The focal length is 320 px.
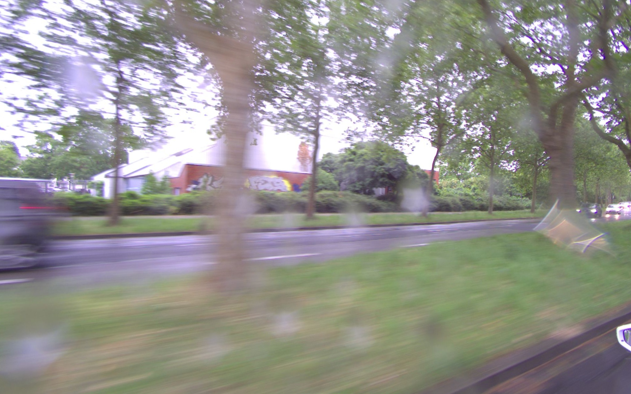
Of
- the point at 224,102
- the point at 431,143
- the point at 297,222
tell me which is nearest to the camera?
the point at 224,102

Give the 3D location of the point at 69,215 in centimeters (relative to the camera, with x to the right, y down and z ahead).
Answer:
(-511, 37, 679)

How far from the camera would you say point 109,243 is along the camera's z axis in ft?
23.7

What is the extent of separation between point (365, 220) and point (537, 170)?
34206 mm

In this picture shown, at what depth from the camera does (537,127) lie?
9.75 meters

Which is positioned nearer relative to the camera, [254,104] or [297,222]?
[254,104]

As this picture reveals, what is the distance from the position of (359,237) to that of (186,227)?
7.55 m

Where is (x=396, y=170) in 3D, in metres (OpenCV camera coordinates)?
(8.43, -2.64, 33.56)

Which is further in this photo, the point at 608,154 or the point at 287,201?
the point at 608,154

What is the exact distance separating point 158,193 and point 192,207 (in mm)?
2355

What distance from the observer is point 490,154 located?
106 ft

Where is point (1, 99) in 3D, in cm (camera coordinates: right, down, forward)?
(-1283, -381, 1343)

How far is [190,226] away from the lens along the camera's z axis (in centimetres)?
1440

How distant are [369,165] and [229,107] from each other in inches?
1219

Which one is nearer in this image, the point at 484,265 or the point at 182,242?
the point at 484,265

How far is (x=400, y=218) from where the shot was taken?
70.8 ft

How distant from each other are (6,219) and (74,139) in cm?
1500

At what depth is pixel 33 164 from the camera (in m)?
69.0

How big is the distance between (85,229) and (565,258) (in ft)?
33.0

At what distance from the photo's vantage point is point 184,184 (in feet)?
91.8

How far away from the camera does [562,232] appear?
9181 millimetres

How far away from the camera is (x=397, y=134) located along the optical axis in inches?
1207

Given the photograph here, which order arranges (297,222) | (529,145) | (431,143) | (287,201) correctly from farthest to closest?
(529,145) > (431,143) > (287,201) > (297,222)
